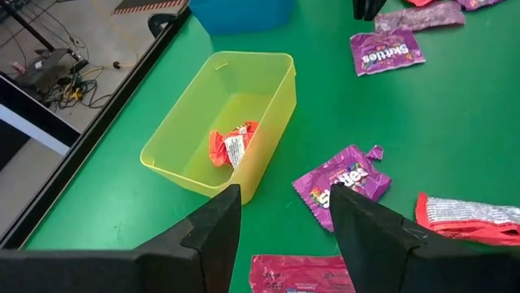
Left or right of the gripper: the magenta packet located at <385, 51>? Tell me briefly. Relative to the gripper, the magenta packet located at <385, 51> is on the right.
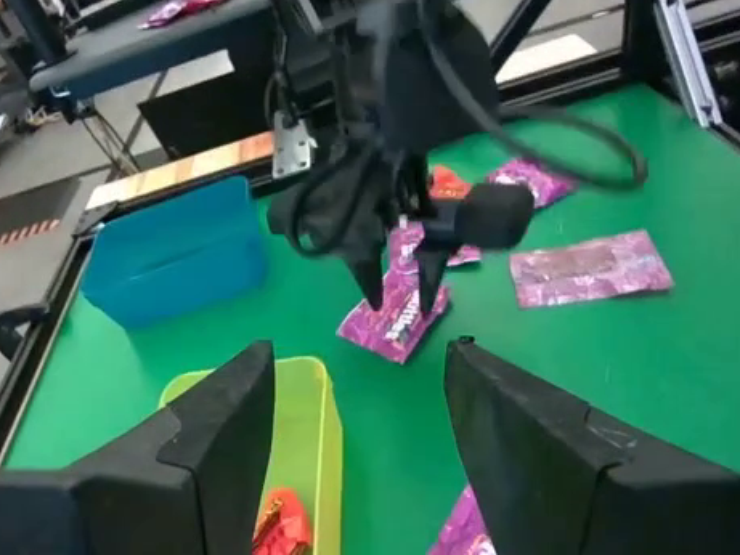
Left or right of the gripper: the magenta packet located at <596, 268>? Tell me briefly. Relative to the gripper, the magenta packet located at <596, 268> is on the right.
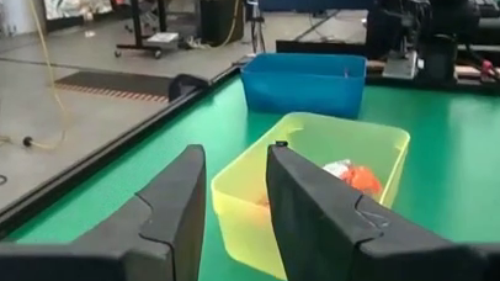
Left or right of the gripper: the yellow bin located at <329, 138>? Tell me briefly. Relative to the gripper, the yellow bin located at <329, 138> is on the right.
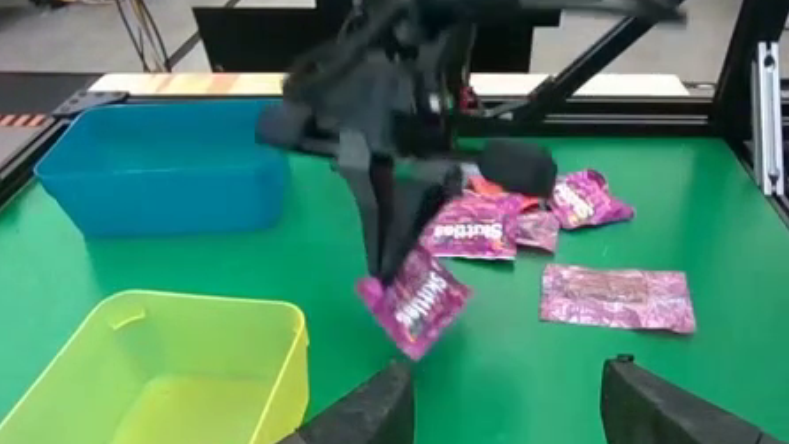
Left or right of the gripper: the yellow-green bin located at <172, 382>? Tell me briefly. Relative to the gripper, the yellow-green bin located at <172, 382> is on the left.
